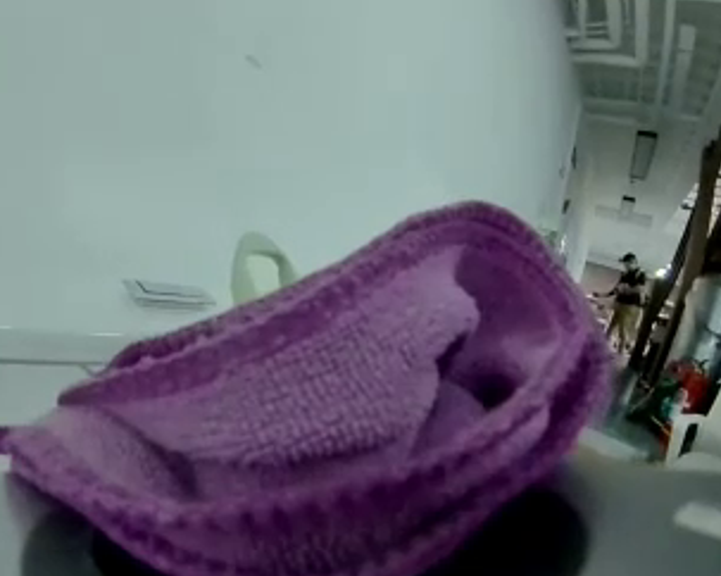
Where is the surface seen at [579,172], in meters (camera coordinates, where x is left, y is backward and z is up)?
(-2.363, -3.503, 1.156)

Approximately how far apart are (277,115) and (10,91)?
0.384m

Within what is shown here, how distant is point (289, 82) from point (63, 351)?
51.6 cm

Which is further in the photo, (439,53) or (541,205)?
(541,205)

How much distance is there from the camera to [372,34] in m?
0.636

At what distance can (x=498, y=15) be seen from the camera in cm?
108.8

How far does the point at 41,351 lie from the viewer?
18.9 cm

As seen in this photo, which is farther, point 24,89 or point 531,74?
point 531,74

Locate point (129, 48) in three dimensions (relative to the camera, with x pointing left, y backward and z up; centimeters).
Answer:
(27.5, -32.1, 29.1)

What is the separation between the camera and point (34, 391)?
19.3 cm

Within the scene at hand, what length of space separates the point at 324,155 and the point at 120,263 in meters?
0.408

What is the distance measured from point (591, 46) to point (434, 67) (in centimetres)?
214.0

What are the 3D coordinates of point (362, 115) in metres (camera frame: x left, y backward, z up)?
(-0.013, -0.687, 0.353)

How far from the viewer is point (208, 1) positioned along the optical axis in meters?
0.370

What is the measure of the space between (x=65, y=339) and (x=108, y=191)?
0.252m

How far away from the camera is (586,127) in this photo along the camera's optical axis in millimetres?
3361

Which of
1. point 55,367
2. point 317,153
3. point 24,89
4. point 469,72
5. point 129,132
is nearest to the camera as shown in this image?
point 55,367

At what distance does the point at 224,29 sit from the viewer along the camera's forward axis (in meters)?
0.405

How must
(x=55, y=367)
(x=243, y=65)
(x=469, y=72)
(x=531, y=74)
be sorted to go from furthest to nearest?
(x=531, y=74), (x=469, y=72), (x=243, y=65), (x=55, y=367)

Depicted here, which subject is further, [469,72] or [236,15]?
[469,72]

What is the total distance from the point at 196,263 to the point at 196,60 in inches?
11.67

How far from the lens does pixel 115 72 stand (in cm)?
31.9

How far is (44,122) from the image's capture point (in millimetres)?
278
